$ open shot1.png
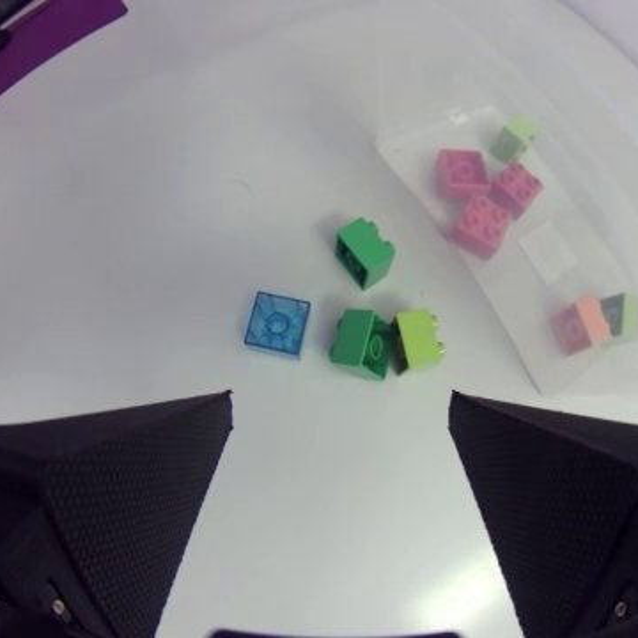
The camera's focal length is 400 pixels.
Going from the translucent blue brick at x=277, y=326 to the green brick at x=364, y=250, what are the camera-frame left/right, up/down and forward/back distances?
Right: 4.9 centimetres, up: 4.3 centimetres, forward: 0.4 centimetres.

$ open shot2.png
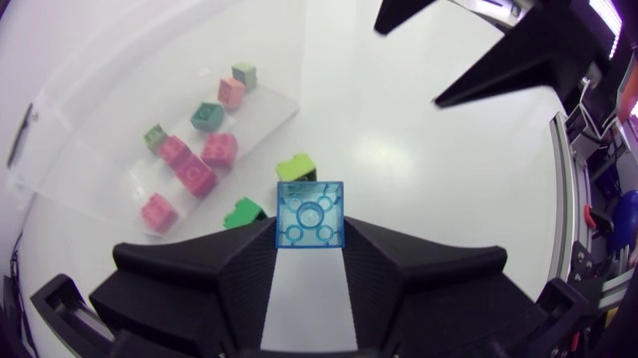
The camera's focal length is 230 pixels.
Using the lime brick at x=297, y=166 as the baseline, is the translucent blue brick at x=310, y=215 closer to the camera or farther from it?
Closer.

